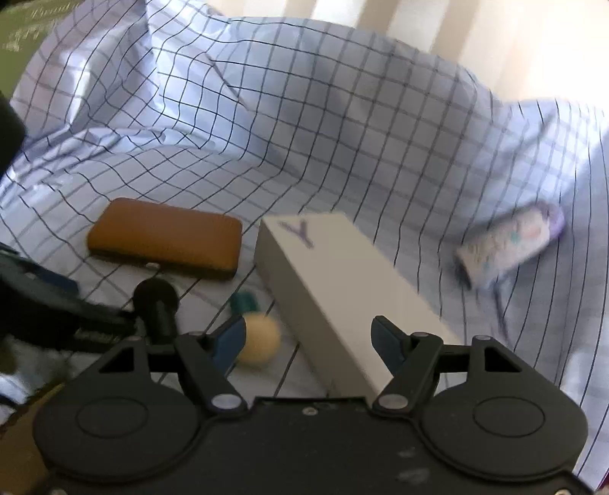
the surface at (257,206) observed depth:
34.6 cm.
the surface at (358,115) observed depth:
37.0 cm.
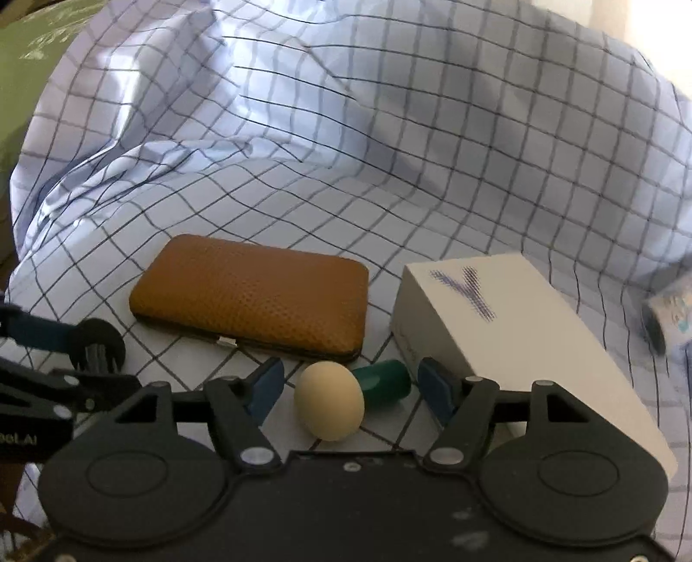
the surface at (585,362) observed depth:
12.8 cm.
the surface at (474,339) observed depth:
13.5 cm.
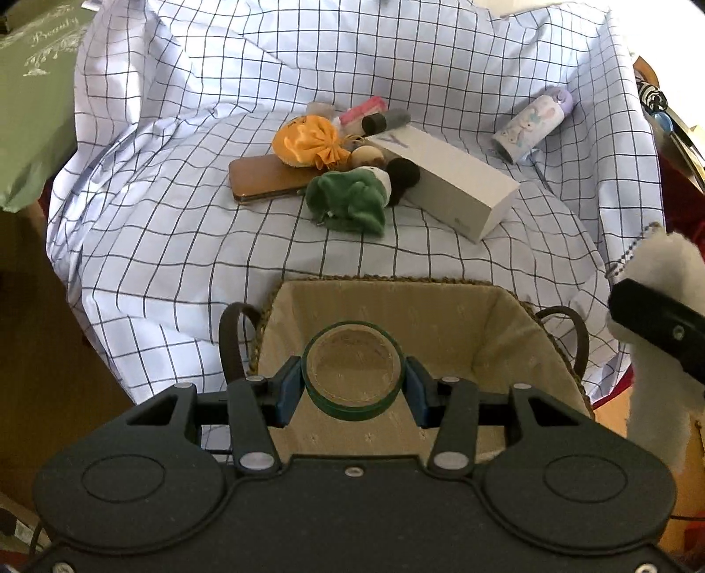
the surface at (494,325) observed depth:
30.2 cm.
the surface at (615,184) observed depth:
32.5 cm.
